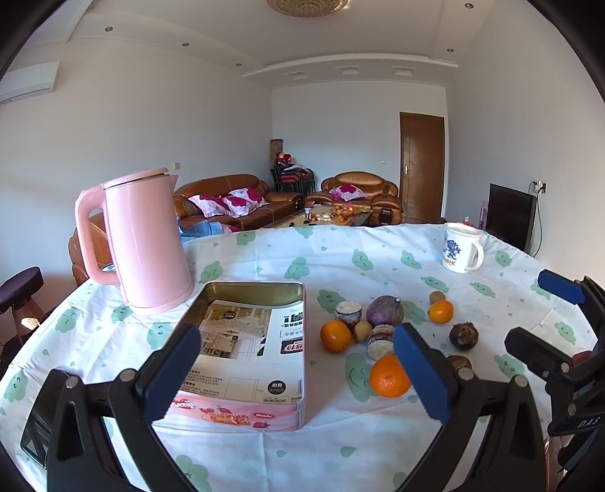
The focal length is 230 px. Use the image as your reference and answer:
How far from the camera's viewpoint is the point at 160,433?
0.472ft

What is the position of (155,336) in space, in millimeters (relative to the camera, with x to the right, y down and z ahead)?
(-201, 111, 275)

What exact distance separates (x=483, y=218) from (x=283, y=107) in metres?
4.198

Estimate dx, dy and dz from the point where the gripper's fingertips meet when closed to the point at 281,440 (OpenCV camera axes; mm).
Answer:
(-12, 124, 26)

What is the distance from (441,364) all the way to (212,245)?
1.574 feet

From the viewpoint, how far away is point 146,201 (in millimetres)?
283

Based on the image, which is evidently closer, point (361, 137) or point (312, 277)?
point (312, 277)

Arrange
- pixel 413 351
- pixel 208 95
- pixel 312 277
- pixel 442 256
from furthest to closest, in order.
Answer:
pixel 208 95
pixel 442 256
pixel 312 277
pixel 413 351

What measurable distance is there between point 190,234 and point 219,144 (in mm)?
2406

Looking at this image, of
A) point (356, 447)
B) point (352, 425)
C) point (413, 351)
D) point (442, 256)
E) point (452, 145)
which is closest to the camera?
point (413, 351)

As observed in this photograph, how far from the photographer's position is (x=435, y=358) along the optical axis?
0.073 metres

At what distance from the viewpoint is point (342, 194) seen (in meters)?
3.451

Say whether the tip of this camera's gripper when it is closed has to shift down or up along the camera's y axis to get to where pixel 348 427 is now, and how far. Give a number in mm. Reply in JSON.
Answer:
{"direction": "down", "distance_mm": 117}

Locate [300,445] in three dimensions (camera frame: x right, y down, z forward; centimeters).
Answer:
(0.4, 16.0, 15.1)

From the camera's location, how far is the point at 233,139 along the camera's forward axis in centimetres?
335.7

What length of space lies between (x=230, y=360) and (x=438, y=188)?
15.126 feet

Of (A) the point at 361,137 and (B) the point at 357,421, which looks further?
(A) the point at 361,137

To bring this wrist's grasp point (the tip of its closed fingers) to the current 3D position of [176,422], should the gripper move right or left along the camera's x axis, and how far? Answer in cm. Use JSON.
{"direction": "left", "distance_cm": 11.6}

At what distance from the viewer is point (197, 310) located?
0.299 metres

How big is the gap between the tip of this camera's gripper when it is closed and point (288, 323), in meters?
0.185

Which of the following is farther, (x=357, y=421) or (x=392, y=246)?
(x=392, y=246)

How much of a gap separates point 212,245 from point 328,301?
10.92 inches

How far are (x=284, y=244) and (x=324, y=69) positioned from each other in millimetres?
4161

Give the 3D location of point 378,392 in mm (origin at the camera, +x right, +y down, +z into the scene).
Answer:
(80, 129, 187)

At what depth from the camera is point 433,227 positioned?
550 millimetres

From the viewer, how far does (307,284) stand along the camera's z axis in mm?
414

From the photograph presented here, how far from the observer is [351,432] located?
16.0 centimetres
